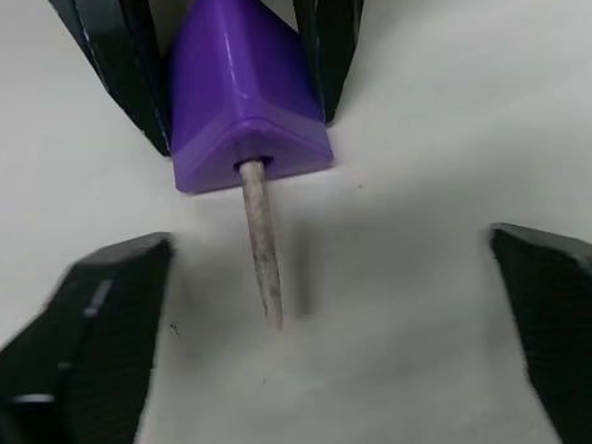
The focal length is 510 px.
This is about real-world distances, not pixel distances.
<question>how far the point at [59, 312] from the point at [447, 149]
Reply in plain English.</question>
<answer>It comes to 8.0 cm.</answer>
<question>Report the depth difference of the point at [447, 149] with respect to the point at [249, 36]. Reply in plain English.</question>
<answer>The gap is 2.4 cm.</answer>
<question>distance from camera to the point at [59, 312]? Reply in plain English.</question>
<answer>It's 6.5 cm away.</answer>
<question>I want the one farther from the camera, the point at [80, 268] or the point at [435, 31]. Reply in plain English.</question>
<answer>My answer is the point at [435, 31].</answer>
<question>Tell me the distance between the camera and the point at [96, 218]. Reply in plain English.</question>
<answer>Maybe 10.2 cm.</answer>
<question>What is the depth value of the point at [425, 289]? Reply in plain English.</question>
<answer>10.3 cm from the camera.</answer>
